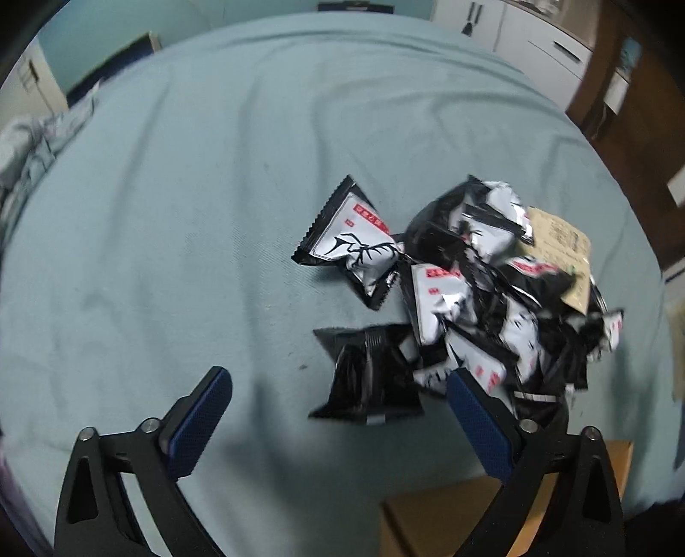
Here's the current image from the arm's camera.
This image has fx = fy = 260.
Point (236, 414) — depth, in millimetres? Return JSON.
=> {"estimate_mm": 135}
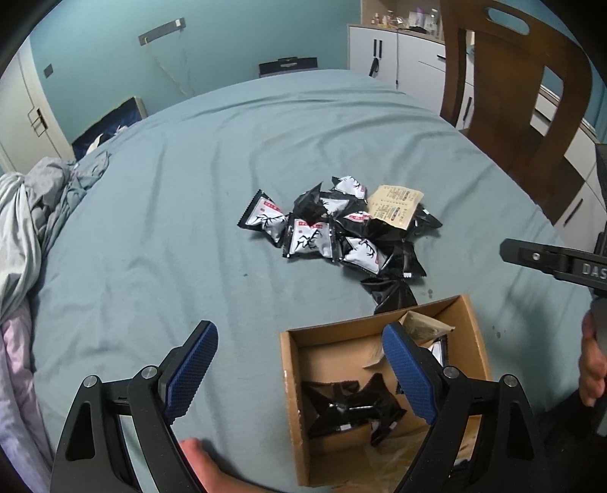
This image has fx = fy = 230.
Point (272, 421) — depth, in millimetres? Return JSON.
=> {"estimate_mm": 195}
